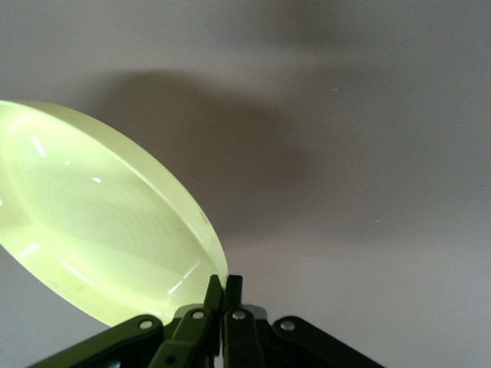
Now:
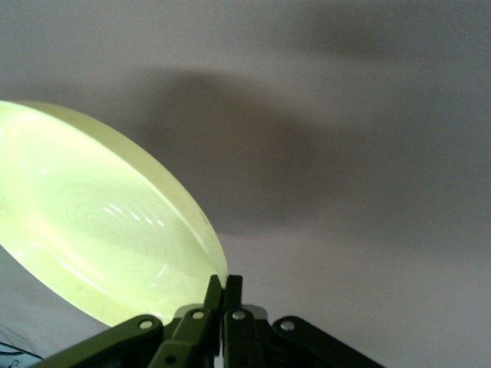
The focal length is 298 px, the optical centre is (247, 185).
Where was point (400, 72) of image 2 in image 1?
[167, 46]
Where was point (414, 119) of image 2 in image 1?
[200, 94]
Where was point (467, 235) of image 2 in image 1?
[295, 207]
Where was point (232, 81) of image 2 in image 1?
[11, 74]
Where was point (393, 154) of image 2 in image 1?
[196, 133]
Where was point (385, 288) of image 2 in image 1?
[246, 271]
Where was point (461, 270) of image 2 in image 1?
[303, 242]
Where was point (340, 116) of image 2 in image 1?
[131, 99]
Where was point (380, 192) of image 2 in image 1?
[200, 174]
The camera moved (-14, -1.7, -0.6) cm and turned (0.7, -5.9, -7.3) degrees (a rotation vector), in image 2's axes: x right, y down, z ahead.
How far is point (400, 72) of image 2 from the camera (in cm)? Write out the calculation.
Same point in image 1: (167, 46)
Lens distortion: small
Corrected for the turn = (167, 46) rotated by (-0.7, 5.9, 7.3) degrees = (217, 46)
Disparity in x = 217 - 400 = -183 px
Pixels from centre = 217 - 247 = -30 px
Depth = (focal length · move right - pixels from centre · move ahead) / disparity = (298 · (-14) - (-30) · (-0.6)) / (-183) = (-4172 - 18) / (-183) = -4190 / (-183) = 22.9 cm
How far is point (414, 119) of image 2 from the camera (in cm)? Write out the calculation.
Same point in image 1: (200, 94)
Lens distortion: small
Corrected for the turn = (200, 94) rotated by (-0.7, 5.9, 7.3) degrees = (243, 96)
Disparity in x = 243 - 414 = -171 px
Pixels from centre = 243 - 247 = -4 px
Depth = (focal length · move right - pixels from centre · move ahead) / disparity = (298 · (-14) - (-4) · (-0.6)) / (-171) = (-4172 - 2.4) / (-171) = -4174.4 / (-171) = 24.4 cm
